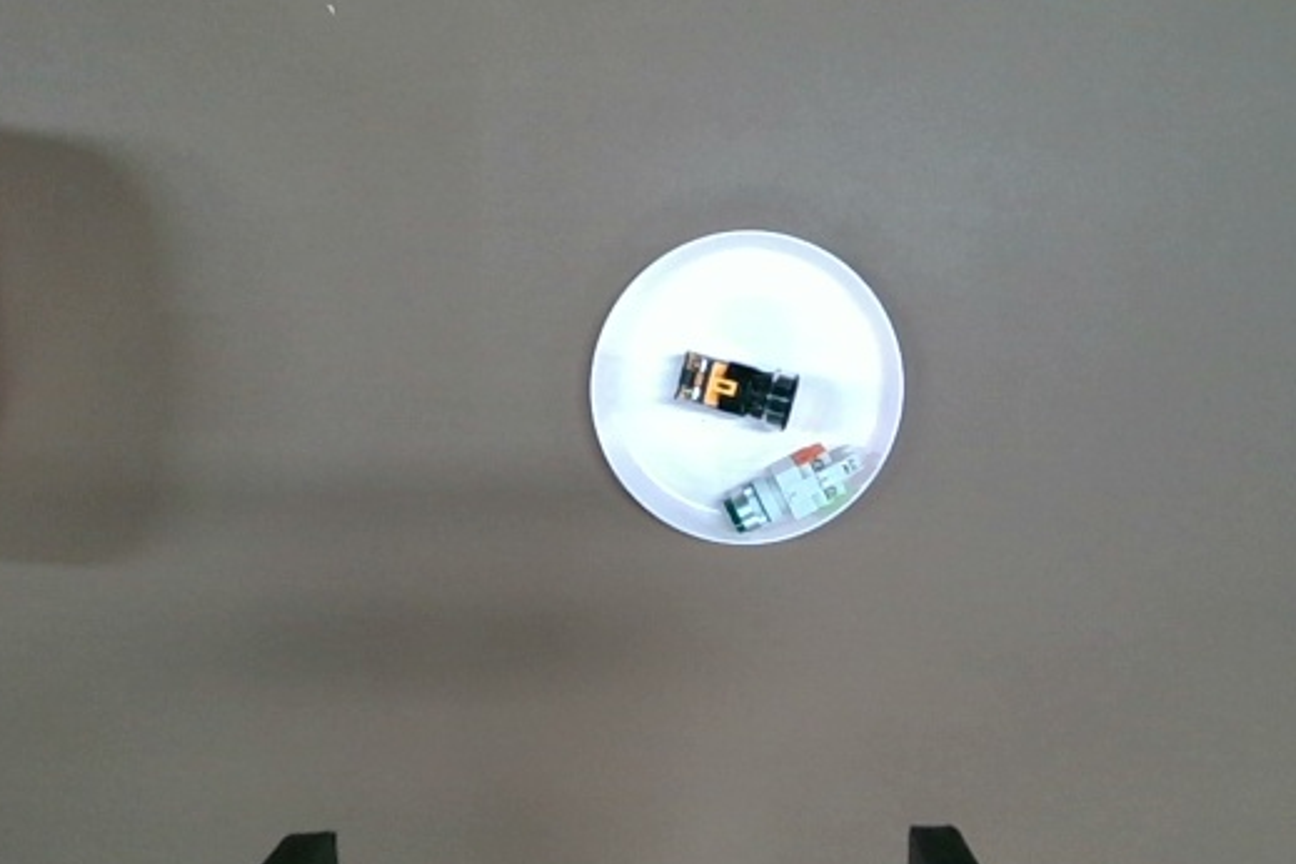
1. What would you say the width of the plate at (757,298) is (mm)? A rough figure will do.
185 millimeters
